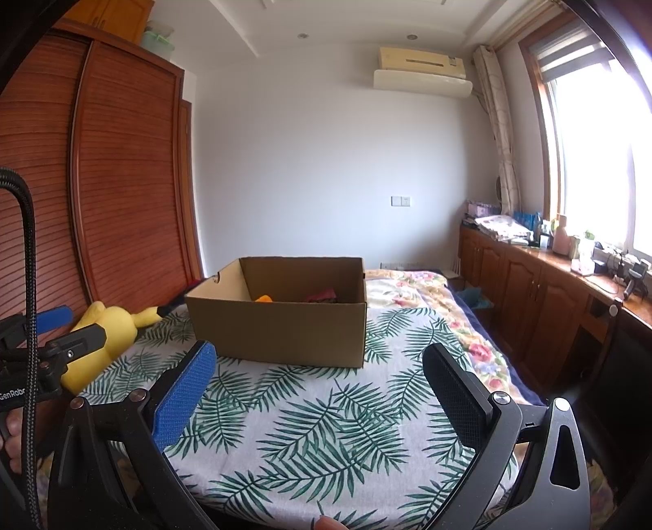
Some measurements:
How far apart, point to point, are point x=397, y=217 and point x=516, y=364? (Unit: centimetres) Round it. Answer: 153 cm.
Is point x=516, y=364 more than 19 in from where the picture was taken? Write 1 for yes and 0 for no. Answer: 1
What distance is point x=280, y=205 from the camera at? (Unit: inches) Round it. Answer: 85 in.
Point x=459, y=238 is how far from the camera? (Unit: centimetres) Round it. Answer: 208 cm.
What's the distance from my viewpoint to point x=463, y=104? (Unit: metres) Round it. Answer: 1.66 m.
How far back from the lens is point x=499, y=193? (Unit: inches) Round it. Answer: 71 in.
